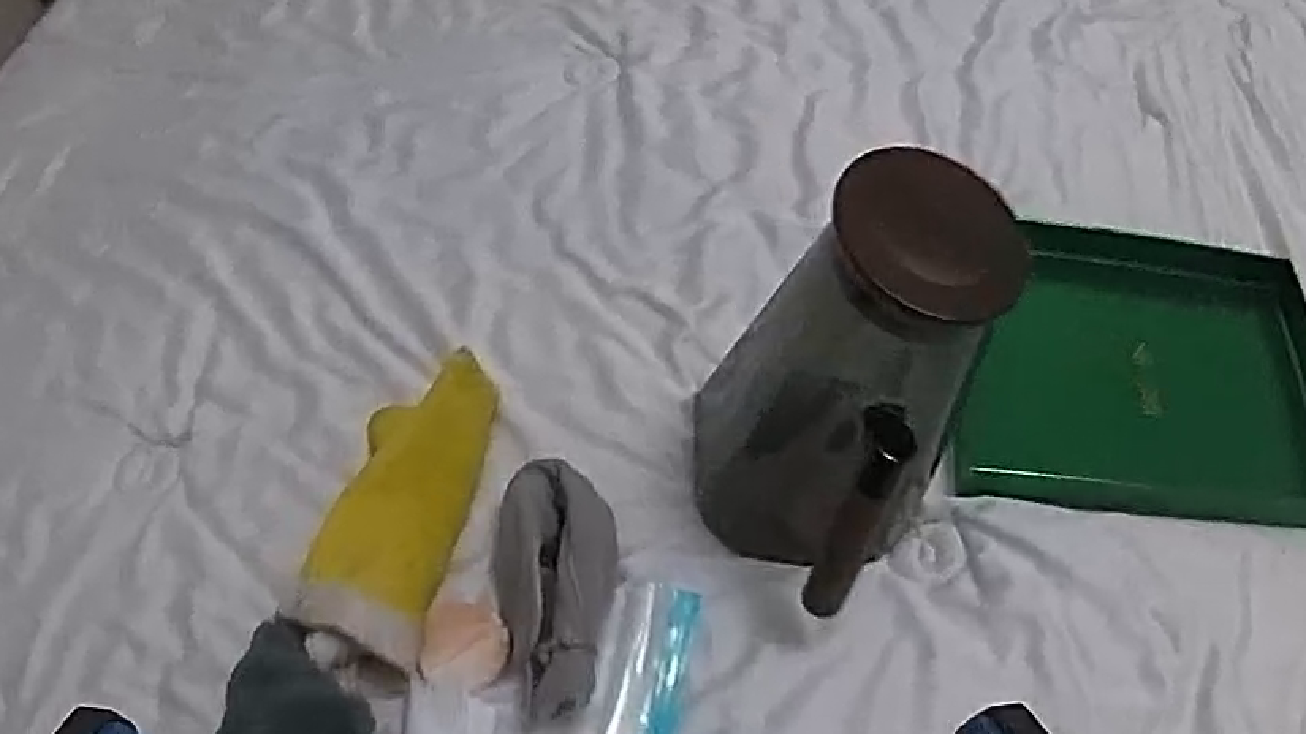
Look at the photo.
Which way across the photo must the green tray seen at [1154, 377] be dragged so that it reaches the grey garment seen at [556, 556]? Answer right or left. left
Is the grey garment seen at [556, 556] narrow enough relative to a 3 centimeters gripper opening? Return a boolean. false
For the grey garment seen at [556, 556] to reach the green tray seen at [1154, 377], which vertical direction in the image does it need to move? up
